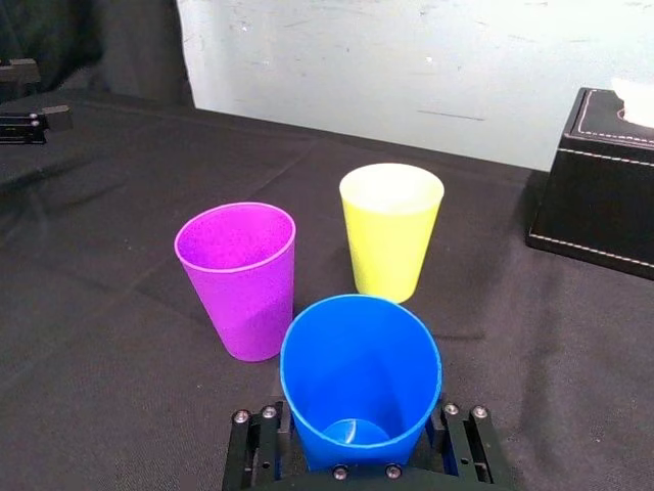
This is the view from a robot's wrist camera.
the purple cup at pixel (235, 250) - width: 5.3 centimetres
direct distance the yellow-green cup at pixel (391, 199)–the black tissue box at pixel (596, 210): 14.8 centimetres
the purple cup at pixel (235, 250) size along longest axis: 9.3 centimetres
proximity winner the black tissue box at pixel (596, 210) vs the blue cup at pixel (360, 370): the blue cup
